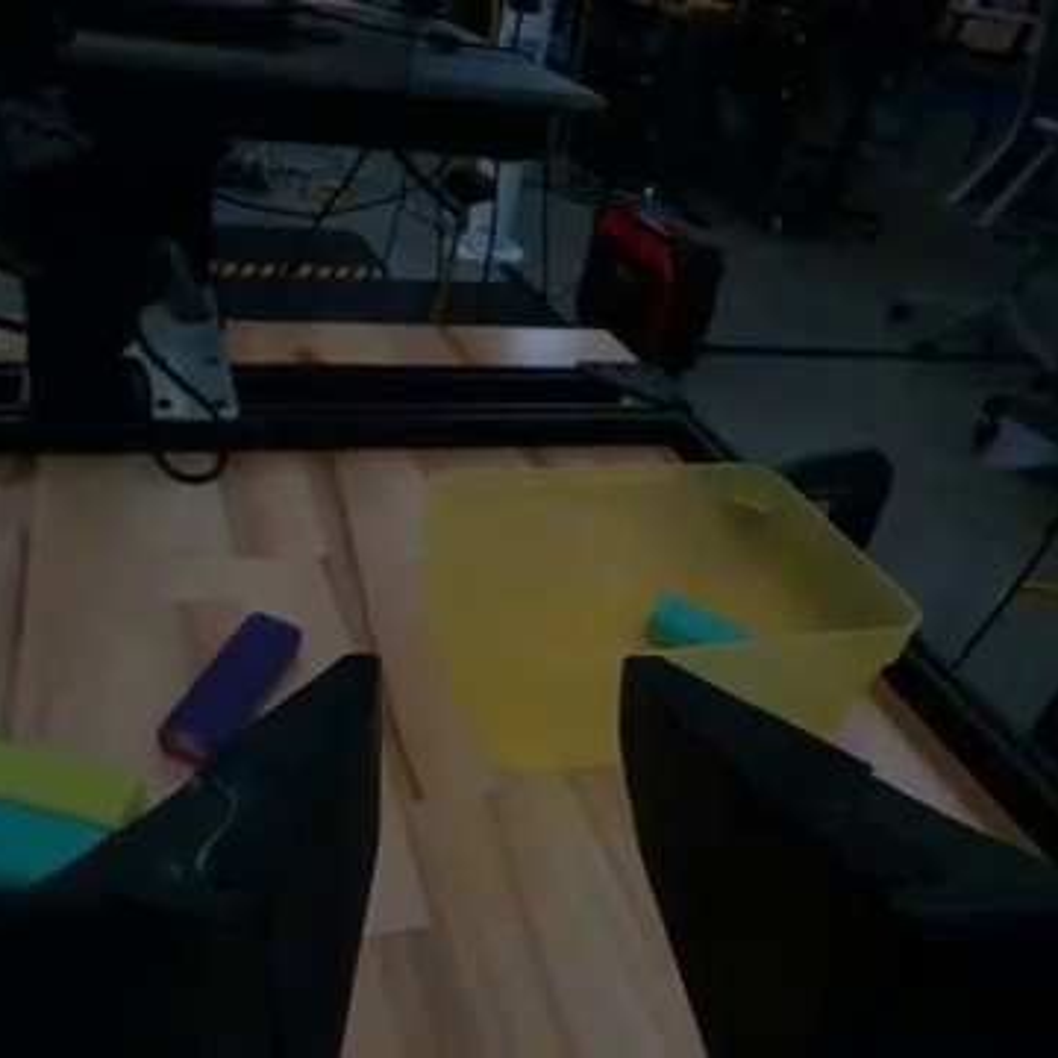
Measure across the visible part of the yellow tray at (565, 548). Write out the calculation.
Real size ~ 19.8 cm
Edges: (430, 622), (918, 608)
Apparent size = sqrt((918 - 430)**2 + (622 - 608)**2) = 488 px
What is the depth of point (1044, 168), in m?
2.91
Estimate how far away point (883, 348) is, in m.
3.17
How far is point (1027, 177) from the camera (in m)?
2.93
